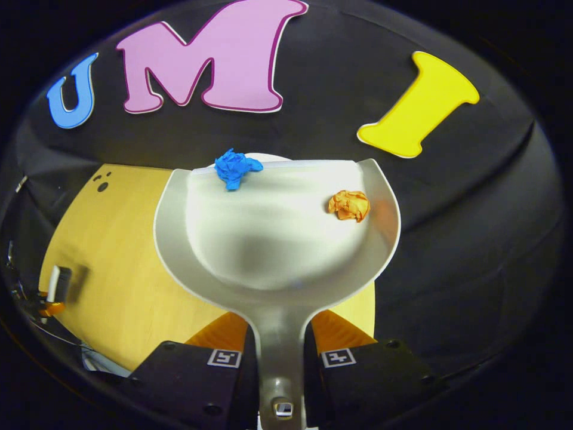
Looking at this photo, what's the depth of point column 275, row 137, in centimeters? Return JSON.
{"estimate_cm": 28.3}
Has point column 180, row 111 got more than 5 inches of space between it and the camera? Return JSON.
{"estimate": true}
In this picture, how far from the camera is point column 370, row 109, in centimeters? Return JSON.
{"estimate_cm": 19.6}
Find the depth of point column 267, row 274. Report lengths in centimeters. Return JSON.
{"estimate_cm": 13.4}
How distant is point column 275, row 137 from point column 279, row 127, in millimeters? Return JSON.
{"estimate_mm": 24}
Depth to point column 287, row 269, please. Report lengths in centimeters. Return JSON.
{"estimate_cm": 13.5}
